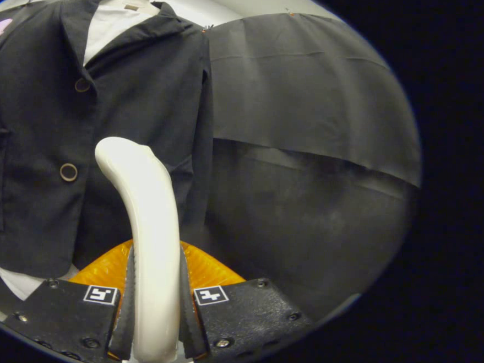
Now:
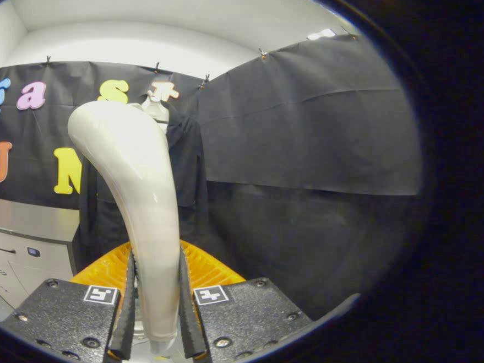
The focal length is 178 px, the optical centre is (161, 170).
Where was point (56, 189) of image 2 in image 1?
hidden
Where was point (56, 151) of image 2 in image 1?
hidden
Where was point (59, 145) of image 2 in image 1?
hidden
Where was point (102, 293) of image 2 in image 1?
on the gripper
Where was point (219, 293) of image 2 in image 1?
on the gripper
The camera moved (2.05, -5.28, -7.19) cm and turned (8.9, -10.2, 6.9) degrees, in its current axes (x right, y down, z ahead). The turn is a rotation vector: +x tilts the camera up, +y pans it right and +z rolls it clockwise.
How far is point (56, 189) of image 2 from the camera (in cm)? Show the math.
In image 1: hidden, so can't triangulate
Depth ≈ 64.4 cm
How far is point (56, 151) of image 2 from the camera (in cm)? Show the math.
In image 1: hidden, so can't triangulate
Depth ≈ 63.4 cm
